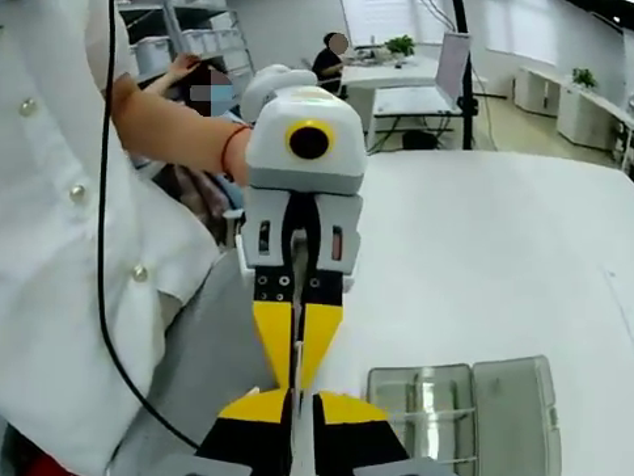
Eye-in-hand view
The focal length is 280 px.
what is distance between the box located at (465, 426) and pixel (315, 358)
Reply in plain English. The straight-line distance between the box located at (465, 426) and pixel (315, 358) is 0.220 m.
Which object lies further away from the lens, pixel (160, 341) or pixel (444, 336)? Reply in plain English. Of the pair pixel (160, 341) and pixel (444, 336), the one farther out is pixel (444, 336).
